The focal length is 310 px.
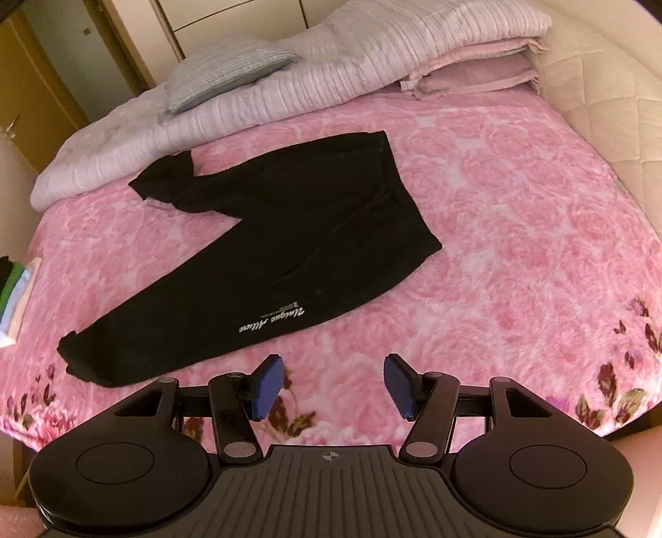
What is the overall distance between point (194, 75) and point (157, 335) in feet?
2.428

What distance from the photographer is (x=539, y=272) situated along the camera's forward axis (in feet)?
1.342

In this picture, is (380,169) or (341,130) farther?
(341,130)

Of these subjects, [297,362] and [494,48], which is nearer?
[297,362]

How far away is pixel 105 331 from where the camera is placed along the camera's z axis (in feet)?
1.667

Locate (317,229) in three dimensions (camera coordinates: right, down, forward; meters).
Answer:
(-0.025, -0.097, 0.521)

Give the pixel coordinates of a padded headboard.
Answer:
[612, 95]

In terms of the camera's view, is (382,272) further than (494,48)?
No

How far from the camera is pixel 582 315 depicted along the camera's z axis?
0.356 metres

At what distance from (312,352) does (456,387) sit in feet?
1.176

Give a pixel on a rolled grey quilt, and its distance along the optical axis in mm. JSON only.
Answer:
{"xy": [331, 75], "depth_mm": 630}

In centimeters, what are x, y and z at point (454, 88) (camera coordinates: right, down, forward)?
(34.0, -54.4, 67.1)

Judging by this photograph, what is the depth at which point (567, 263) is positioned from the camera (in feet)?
1.321

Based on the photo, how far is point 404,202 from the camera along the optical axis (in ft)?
1.675

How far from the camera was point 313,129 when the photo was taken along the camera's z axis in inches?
27.16

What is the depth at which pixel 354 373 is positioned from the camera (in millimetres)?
402

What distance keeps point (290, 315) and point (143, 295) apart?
335mm

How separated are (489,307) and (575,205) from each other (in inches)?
12.64

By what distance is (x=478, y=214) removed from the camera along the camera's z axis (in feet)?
1.607

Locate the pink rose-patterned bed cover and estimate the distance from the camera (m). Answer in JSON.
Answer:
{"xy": [517, 232], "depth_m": 0.455}

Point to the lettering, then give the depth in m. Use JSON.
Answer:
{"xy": [271, 321], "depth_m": 0.459}
